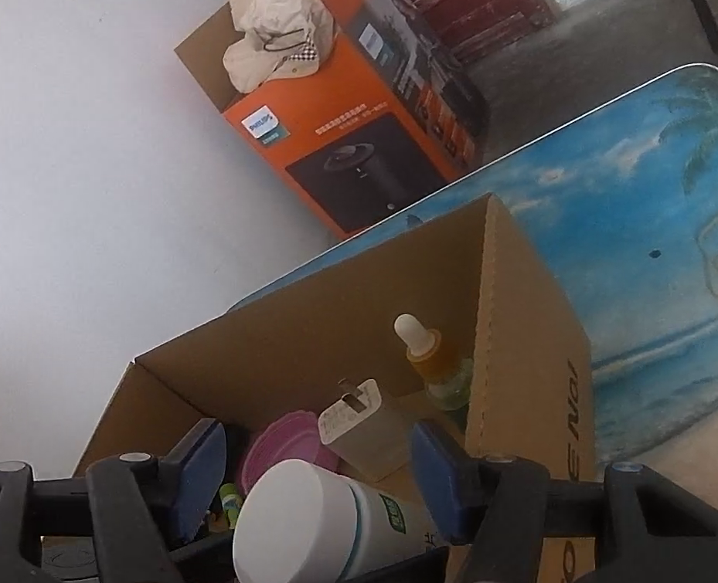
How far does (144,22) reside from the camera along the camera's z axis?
135.9cm

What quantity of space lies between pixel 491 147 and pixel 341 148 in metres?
0.409

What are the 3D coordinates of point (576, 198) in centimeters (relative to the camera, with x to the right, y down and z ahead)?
(15.3, -6.5, 38.3)

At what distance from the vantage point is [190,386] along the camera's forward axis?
41.3cm

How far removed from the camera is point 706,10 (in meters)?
1.000

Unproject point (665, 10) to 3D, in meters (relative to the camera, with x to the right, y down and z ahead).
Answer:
(0.872, -0.783, 1.322)

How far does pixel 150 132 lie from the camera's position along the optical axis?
127.1cm

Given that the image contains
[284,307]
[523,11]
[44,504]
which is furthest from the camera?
[523,11]

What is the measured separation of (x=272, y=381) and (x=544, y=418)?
0.714ft

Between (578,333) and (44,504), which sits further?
(578,333)

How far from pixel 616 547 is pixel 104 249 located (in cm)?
116.5

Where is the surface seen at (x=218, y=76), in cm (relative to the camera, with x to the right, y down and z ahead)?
(-34.2, -53.4, 133.3)

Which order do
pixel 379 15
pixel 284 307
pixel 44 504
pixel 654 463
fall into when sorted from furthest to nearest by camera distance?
pixel 379 15, pixel 284 307, pixel 654 463, pixel 44 504

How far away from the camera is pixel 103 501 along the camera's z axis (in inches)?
3.00

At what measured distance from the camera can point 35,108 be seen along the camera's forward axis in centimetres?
103.8

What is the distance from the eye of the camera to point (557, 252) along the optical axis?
14.21 inches

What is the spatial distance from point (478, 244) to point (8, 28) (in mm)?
1256

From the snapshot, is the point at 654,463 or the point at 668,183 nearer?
the point at 654,463

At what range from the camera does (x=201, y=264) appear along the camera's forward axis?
127.9cm

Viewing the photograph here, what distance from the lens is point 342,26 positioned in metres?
1.116

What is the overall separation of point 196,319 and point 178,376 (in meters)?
0.843

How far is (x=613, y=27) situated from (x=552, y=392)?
5.274 ft

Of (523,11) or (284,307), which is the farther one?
(523,11)
